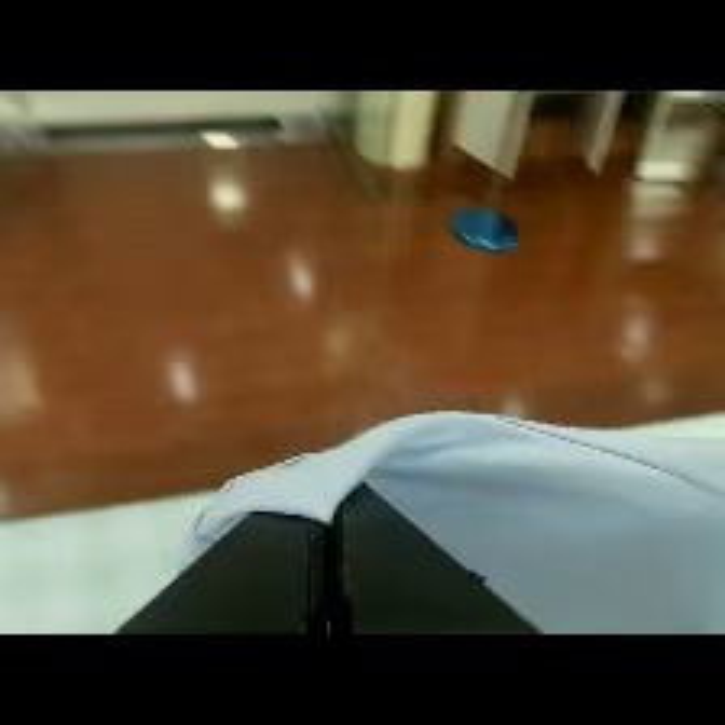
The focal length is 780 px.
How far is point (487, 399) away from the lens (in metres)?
1.045
